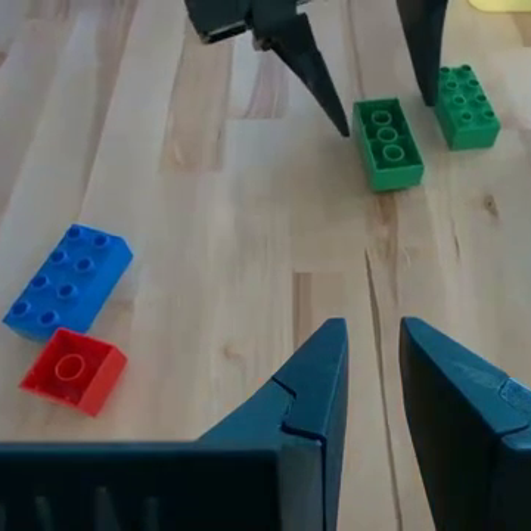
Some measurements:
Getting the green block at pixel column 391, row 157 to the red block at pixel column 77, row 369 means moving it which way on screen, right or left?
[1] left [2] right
[1] left

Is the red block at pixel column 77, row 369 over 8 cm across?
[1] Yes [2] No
[2] No

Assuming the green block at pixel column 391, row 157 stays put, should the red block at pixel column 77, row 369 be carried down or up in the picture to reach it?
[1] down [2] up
[2] up

